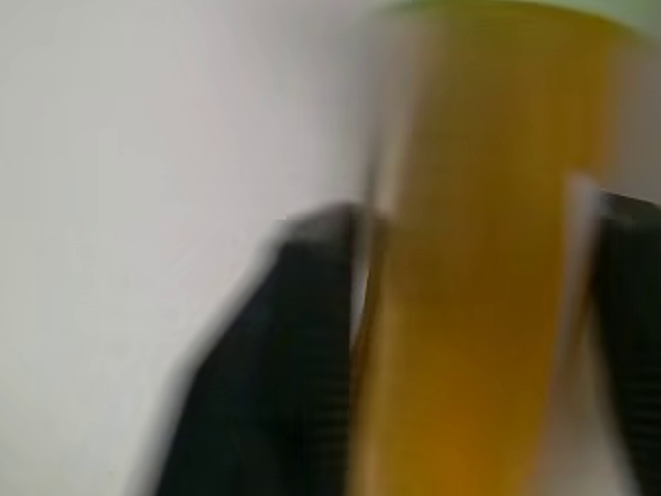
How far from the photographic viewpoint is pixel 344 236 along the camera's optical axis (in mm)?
93

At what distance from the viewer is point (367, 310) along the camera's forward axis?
96mm

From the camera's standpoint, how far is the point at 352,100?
0.12 meters

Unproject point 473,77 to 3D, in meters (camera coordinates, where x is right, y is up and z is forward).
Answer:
(0.017, 0.020, 0.087)

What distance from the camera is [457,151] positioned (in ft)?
0.29

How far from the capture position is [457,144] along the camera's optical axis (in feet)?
0.29

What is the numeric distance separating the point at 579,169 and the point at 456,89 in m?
0.02

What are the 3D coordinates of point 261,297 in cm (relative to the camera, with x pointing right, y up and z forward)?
(-0.7, -0.5, 8.3)

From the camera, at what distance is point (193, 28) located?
0.404 feet

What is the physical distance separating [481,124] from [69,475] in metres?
0.09

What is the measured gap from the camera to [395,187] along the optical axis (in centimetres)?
9.4

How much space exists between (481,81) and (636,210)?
2.4cm

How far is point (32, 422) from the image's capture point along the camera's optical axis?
13.9 cm

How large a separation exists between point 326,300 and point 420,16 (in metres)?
0.04

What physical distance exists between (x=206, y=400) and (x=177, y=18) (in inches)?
2.90

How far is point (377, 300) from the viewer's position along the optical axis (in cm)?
9.6

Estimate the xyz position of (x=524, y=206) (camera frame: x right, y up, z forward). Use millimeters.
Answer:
(23, 5, 88)

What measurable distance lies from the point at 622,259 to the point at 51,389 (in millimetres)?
98
